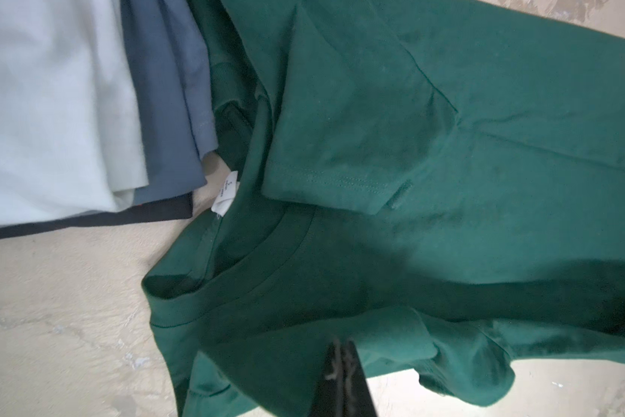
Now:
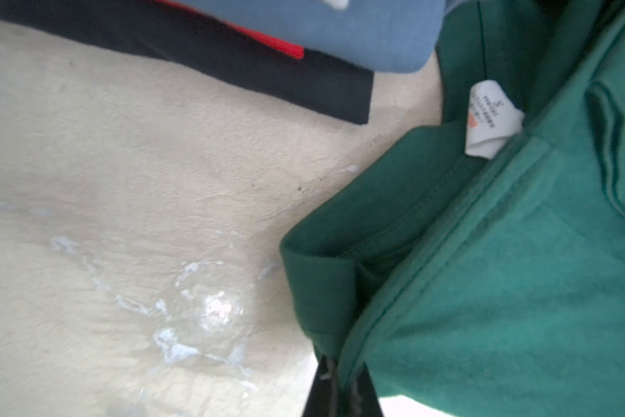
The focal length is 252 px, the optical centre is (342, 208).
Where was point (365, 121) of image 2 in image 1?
[188, 215]
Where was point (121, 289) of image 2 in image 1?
[98, 340]
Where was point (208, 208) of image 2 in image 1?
[129, 284]
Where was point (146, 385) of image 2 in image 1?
[128, 384]
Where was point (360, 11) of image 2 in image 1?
[151, 186]
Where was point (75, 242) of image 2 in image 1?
[66, 325]
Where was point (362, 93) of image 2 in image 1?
[182, 204]
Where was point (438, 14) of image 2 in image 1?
[195, 165]
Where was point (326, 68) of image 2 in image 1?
[156, 203]
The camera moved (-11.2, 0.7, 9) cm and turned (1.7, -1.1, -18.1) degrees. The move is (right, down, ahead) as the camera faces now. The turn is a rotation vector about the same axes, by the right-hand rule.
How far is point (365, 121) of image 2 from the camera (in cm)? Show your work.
Match in image 1: (188, 215)
Lens distortion: small
Corrected for the turn = (188, 215) rotated by (-1.7, 1.1, 18.1) degrees = (199, 175)
Disparity in x = 199 - 365 = -166 px
Pixels from centre = 199 - 342 = -143 px
Depth = (focal length × move right - pixels from centre × move ahead) / disparity = (252 × (-11.2) - (-143) × 9) / (-166) = (-2822.4 - (-1287)) / (-166) = -1535.4 / (-166) = 9.2 cm
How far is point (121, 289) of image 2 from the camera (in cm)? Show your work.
Match in image 1: (98, 340)
Lens distortion: small, but non-square pixels can throw off triangulation
Depth ≈ 9.9 cm
